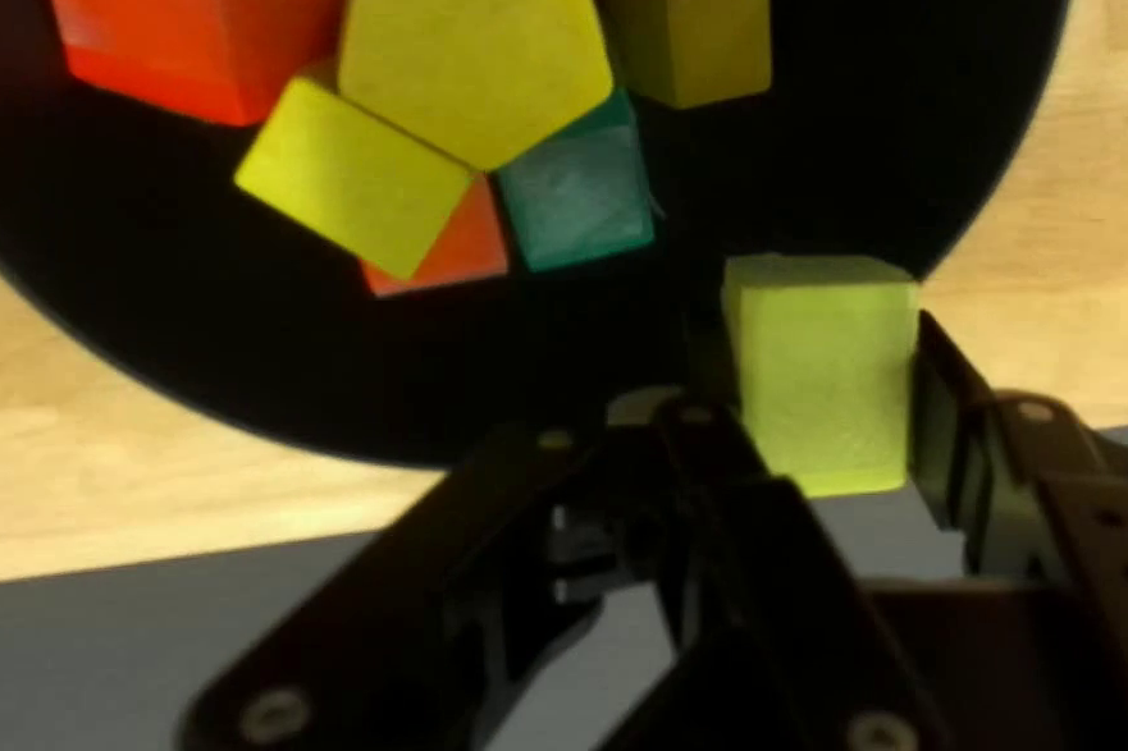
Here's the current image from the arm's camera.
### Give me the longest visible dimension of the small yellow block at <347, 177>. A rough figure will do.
3 centimetres

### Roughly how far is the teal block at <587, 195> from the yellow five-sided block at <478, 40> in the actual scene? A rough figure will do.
5 centimetres

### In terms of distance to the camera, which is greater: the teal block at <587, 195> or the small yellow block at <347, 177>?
the teal block

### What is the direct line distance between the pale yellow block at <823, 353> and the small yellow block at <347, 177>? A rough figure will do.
8 centimetres

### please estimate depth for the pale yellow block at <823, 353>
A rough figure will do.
15 centimetres

